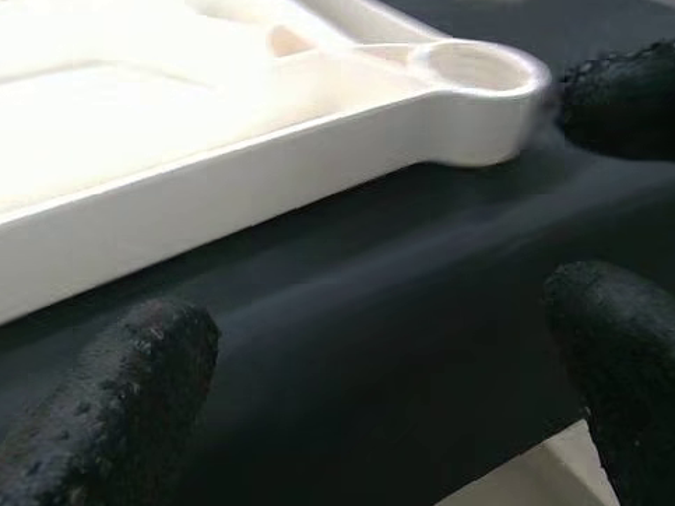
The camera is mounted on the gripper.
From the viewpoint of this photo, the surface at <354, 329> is 177 millimeters away.
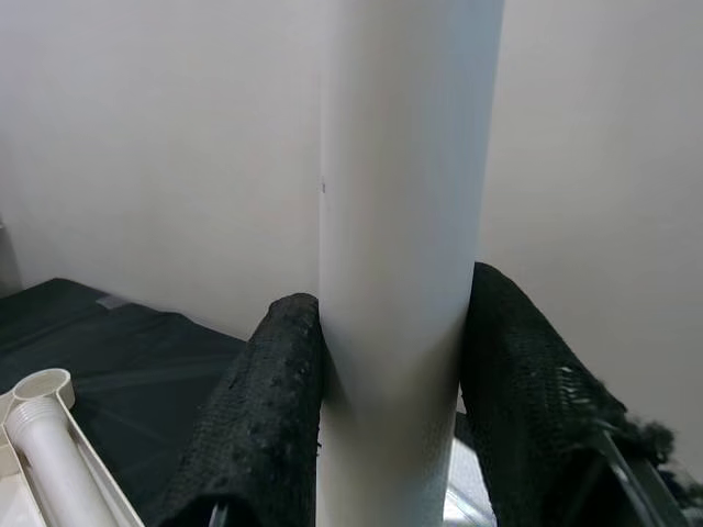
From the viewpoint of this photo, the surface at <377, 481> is 89 millimeters away.
